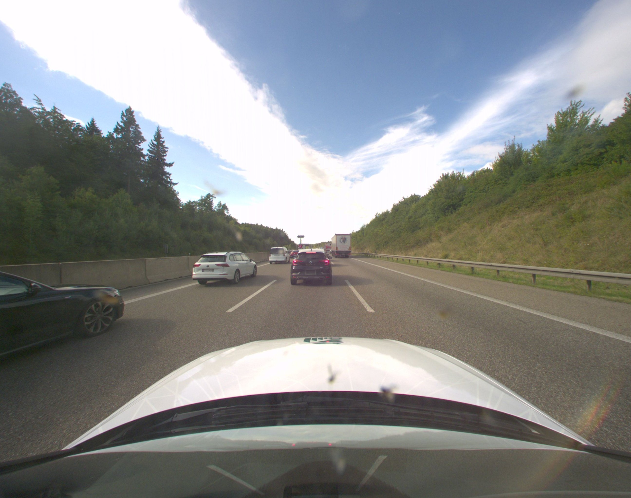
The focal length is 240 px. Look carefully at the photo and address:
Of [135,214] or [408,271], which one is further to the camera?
[135,214]

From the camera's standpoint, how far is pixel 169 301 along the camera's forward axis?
7.18 metres

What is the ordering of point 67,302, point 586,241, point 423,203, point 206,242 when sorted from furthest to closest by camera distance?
point 206,242 > point 423,203 > point 586,241 > point 67,302

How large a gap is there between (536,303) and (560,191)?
20.5m

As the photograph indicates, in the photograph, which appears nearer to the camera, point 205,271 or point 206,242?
point 205,271

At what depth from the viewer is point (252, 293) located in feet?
27.4

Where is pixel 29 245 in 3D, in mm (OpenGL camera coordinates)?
(-28945, 184, -23512)

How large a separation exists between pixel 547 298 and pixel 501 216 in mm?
20127

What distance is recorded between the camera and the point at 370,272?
14.9 metres

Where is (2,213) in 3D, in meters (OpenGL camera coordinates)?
(-31.22, 3.31, -23.23)

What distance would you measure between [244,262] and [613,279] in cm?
1334

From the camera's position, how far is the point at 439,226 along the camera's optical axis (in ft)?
107

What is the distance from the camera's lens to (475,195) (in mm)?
34759

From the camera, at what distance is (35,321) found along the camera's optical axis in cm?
334

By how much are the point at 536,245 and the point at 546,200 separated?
8.53m

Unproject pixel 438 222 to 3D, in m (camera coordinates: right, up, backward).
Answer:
(18.69, 3.86, -37.26)

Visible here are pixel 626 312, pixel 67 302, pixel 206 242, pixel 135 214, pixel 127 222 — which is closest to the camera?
pixel 67 302

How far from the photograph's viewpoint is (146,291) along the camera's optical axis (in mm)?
9150

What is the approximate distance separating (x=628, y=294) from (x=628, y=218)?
7.42 m

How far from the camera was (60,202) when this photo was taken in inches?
1217

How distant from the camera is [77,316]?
398 cm

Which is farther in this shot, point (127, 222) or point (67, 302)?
point (127, 222)

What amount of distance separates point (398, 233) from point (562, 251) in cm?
3521
